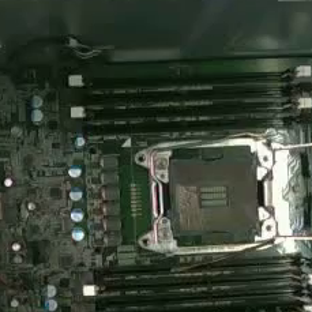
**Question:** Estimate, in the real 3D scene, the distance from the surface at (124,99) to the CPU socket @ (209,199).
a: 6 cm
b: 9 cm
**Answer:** b

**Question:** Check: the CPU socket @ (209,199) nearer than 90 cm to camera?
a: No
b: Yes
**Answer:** b

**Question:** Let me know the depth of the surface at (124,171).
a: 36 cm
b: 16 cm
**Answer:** a

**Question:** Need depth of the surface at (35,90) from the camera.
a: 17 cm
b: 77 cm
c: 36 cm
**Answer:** c

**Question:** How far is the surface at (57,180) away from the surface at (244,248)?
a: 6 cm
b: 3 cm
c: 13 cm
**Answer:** c

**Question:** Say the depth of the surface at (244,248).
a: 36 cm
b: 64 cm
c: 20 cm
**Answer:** a

